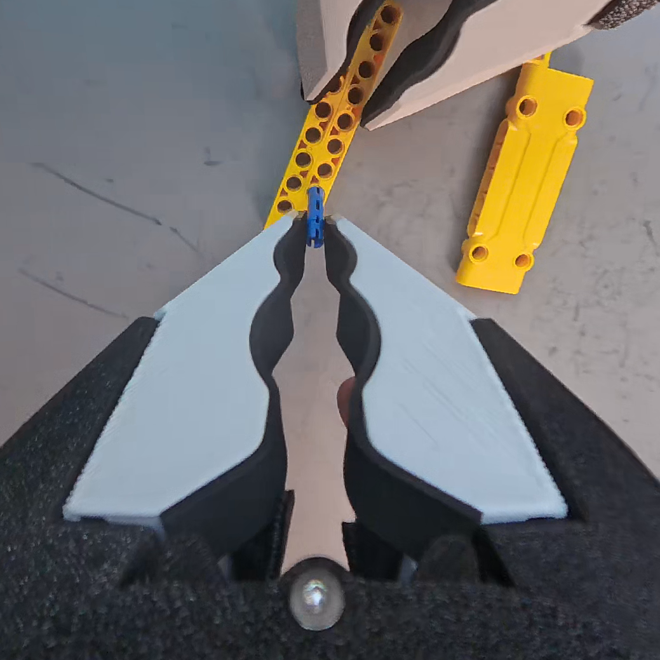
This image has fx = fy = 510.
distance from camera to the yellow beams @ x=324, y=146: 15.0 cm
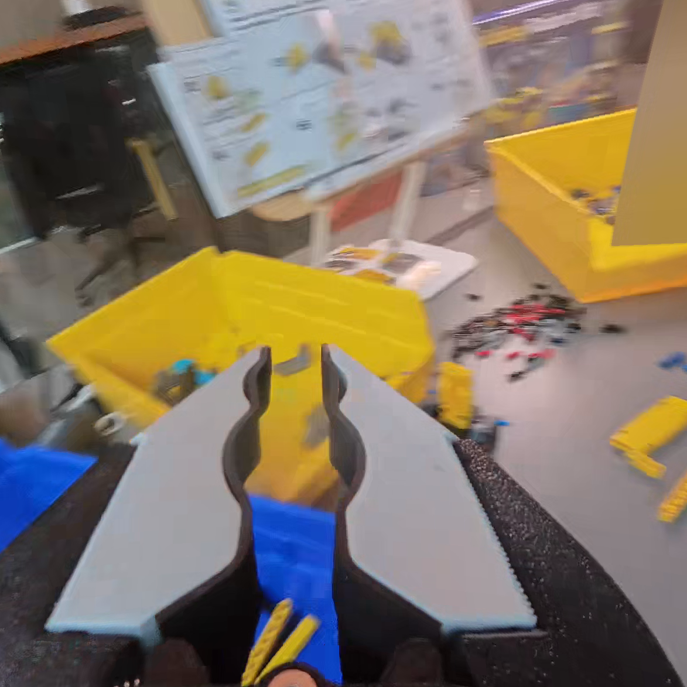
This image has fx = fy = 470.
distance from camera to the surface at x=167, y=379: 49.4 cm
